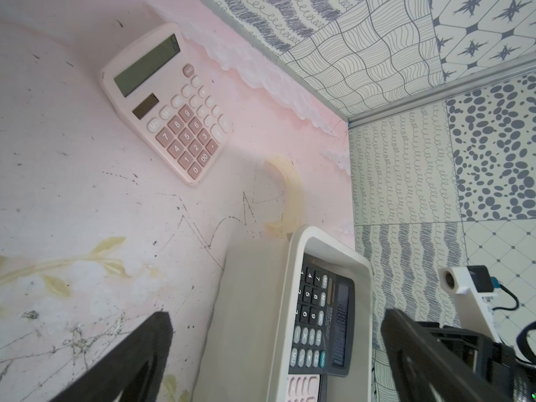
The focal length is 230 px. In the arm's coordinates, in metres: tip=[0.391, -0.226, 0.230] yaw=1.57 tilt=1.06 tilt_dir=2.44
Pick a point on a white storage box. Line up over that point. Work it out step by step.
White storage box: pixel (246, 355)
Spot straight below the gripper: (120, 287)
Gap right in the picture ≈ 0.093 m
Gap up in the picture ≈ -0.061 m
Picture right, in the arm's axes = (cos(yaw), sin(yaw)) = (cos(1.57), sin(1.57)) = (0.001, 1.000)
Picture up, in the arm's axes = (-sin(yaw), cos(yaw)) = (-1.000, 0.001)
Move = gap right × picture right + gap up × picture up = 0.093 × (0.001, 1.000) + (-0.061) × (-1.000, 0.001) = (0.061, 0.093) m
New position = tip + move = (0.391, -0.226) + (0.061, 0.093) = (0.452, -0.133) m
Distance to move = √(0.061² + 0.093²) = 0.111 m
Already lined up (within 0.02 m)? 0.111 ≥ 0.02, so no
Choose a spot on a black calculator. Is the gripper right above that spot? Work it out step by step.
Black calculator: pixel (325, 312)
Spot straight below the gripper: (120, 287)
Gap right in the picture ≈ 0.216 m
Gap up in the picture ≈ -0.040 m
Picture right, in the arm's axes = (cos(yaw), sin(yaw)) = (cos(1.57), sin(1.57)) = (0.001, 1.000)
Picture up, in the arm's axes = (-sin(yaw), cos(yaw)) = (-1.000, 0.001)
Move = gap right × picture right + gap up × picture up = 0.216 × (0.001, 1.000) + (-0.040) × (-1.000, 0.001) = (0.040, 0.216) m
New position = tip + move = (0.391, -0.226) + (0.040, 0.216) = (0.431, -0.010) m
Distance to move = √(0.040² + 0.216²) = 0.220 m
Lined up (within 0.02 m)? 0.220 ≥ 0.02, so no
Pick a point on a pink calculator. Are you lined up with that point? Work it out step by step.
Pink calculator: pixel (155, 87)
Spot straight below the gripper: (120, 287)
Gap right in the picture ≈ -0.007 m (measured parallel to the ground, though from here the point appears right of the landing spot)
Gap up in the picture ≈ 0.198 m
Picture right, in the arm's axes = (cos(yaw), sin(yaw)) = (cos(1.57), sin(1.57)) = (0.001, 1.000)
Picture up, in the arm's axes = (-sin(yaw), cos(yaw)) = (-1.000, 0.001)
Move = gap right × picture right + gap up × picture up = -0.007 × (0.001, 1.000) + 0.198 × (-1.000, 0.001) = (-0.198, -0.007) m
New position = tip + move = (0.391, -0.226) + (-0.198, -0.007) = (0.193, -0.233) m
Distance to move = √((-0.198)² + (-0.007)²) = 0.198 m
Lined up (within 0.02 m)? 0.198 ≥ 0.02, so no
